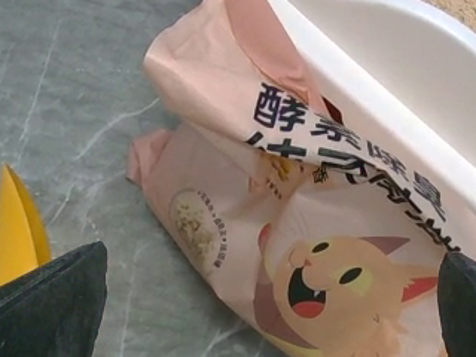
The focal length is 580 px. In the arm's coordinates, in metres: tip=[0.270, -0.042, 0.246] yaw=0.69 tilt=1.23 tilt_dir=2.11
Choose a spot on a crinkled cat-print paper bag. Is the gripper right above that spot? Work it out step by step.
Crinkled cat-print paper bag: at (307, 232)
Spot straight below the gripper: (131, 329)
Error right in the picture ≈ 0.064 m
Error up in the picture ≈ 0.041 m
Picture right, in the arm's axes = (cos(yaw), sin(yaw)) = (cos(0.69), sin(0.69)) = (0.771, 0.637)
Picture up, in the arm's axes = (-sin(yaw), cos(yaw)) = (-0.637, 0.771)
Move = error right × picture right + error up × picture up = 0.064 × (0.771, 0.637) + 0.041 × (-0.637, 0.771) = (0.023, 0.072) m
Goal = tip + move = (0.270, -0.042) + (0.023, 0.072) = (0.293, 0.030) m
Distance to move = √(0.023² + 0.072²) = 0.076 m
Lined up (within 0.02 m)? 0.076 ≥ 0.02, so no
